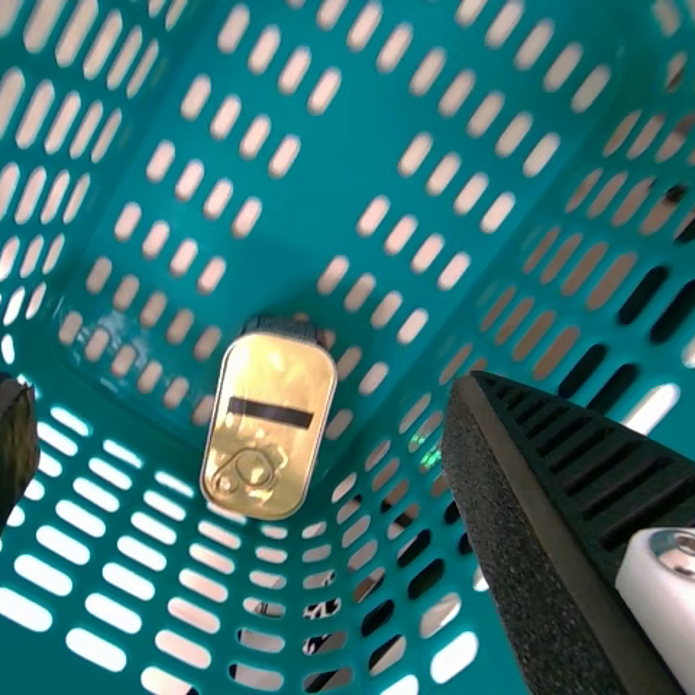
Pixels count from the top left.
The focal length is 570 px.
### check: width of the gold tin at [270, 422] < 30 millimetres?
Nope

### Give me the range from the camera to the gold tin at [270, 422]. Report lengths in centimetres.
28.3

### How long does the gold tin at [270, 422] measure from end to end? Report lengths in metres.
0.107

